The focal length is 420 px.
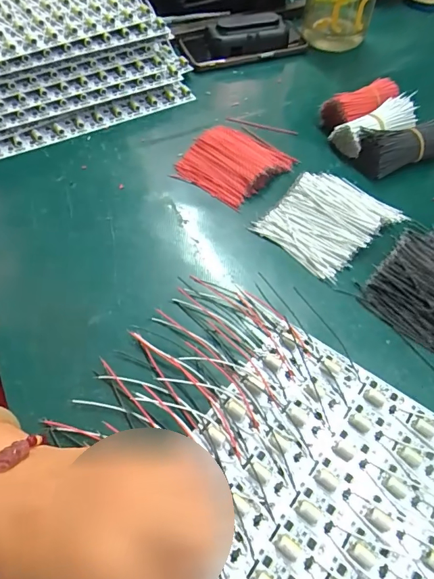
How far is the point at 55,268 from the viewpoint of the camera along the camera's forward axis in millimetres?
359

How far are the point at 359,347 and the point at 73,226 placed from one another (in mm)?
267

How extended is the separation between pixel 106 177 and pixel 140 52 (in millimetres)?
173

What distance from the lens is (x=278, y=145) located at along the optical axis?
448 mm

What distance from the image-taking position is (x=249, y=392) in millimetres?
296

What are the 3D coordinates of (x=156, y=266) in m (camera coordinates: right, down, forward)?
(-0.052, -0.019, 0.361)

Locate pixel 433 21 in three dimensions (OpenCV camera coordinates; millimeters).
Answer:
(304, -377, 595)

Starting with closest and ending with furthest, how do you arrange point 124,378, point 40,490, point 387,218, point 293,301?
point 40,490
point 124,378
point 293,301
point 387,218

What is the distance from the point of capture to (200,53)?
56.0 cm

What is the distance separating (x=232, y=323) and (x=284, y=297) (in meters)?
0.050

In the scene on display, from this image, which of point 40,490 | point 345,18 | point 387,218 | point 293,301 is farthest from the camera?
point 345,18

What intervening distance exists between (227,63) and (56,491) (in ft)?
1.700

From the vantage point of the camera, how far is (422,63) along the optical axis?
0.557 meters

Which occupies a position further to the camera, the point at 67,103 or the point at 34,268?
the point at 67,103

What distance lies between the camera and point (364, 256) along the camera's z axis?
36.7 cm

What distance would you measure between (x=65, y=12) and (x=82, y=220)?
0.882ft

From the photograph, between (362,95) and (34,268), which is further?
(362,95)

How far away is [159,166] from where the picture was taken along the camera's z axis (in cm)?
43.3

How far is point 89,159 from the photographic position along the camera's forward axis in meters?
0.435

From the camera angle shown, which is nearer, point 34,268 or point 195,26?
point 34,268

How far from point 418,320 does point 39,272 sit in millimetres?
309

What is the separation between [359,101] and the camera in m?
0.456

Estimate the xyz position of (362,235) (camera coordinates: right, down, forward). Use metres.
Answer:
(0.125, -0.047, 0.365)
